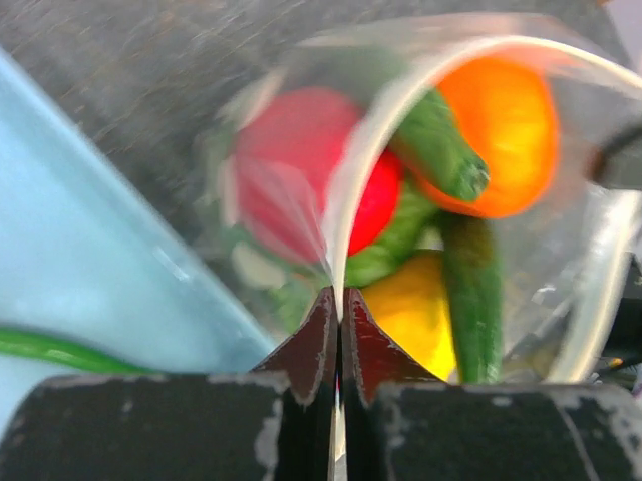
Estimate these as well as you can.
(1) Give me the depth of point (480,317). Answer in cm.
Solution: 16.5 centimeters
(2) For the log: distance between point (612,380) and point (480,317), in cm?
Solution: 40.9 centimeters
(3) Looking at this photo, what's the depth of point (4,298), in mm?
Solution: 266 millimeters
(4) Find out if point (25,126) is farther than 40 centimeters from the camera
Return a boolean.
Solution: false
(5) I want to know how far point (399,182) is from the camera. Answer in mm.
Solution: 185 millimeters
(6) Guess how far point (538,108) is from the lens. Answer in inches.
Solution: 6.3 inches
